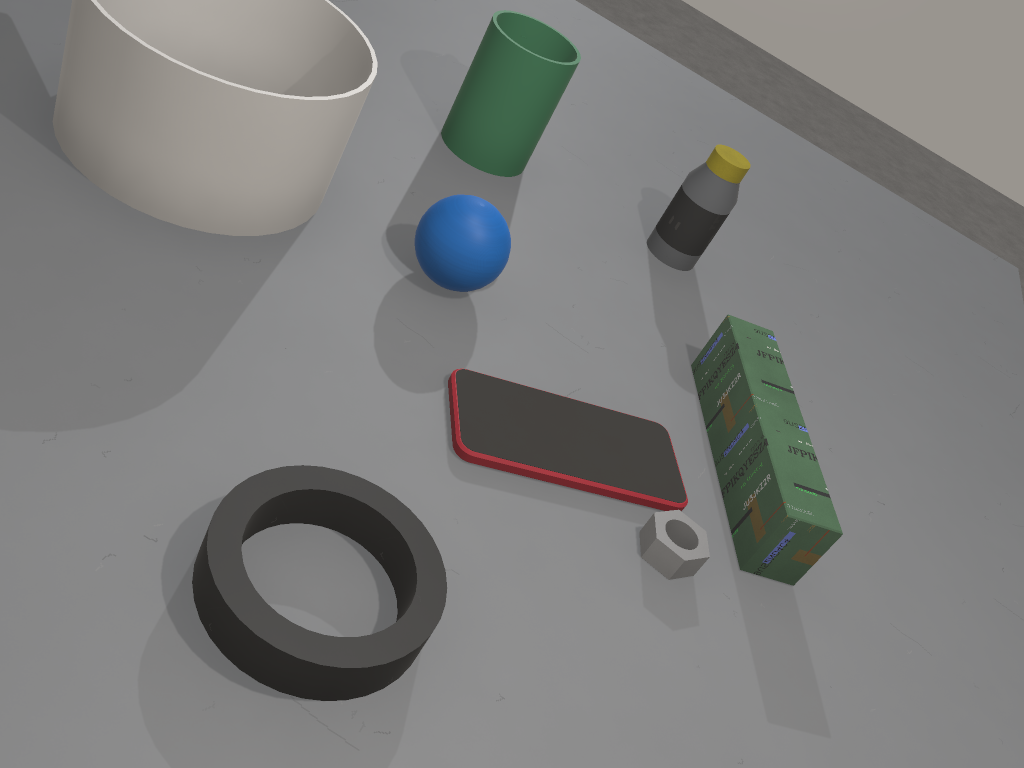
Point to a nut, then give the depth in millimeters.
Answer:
(674, 544), 561 millimeters

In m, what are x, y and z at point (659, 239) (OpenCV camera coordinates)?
(0.113, -0.111, 0.824)

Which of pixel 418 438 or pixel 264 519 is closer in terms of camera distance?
pixel 264 519

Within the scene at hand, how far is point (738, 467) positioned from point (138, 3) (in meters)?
0.46

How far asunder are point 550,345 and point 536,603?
0.690 feet

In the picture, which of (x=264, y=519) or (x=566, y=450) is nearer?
(x=264, y=519)

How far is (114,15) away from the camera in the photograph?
0.65 m

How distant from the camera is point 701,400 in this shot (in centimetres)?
70.2

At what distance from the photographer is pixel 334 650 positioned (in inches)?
16.37

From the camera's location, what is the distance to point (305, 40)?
2.273 ft

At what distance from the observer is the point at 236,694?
1.351 ft

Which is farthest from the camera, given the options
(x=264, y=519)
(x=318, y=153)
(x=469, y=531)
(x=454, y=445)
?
(x=318, y=153)

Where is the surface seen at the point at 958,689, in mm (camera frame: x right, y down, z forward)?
(251, 172, 603)

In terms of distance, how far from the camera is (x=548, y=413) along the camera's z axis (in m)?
0.61

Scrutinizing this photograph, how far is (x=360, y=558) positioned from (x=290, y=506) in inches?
1.59

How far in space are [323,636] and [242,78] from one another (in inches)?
17.30

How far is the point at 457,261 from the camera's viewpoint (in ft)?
2.09

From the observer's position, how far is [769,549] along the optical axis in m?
0.58
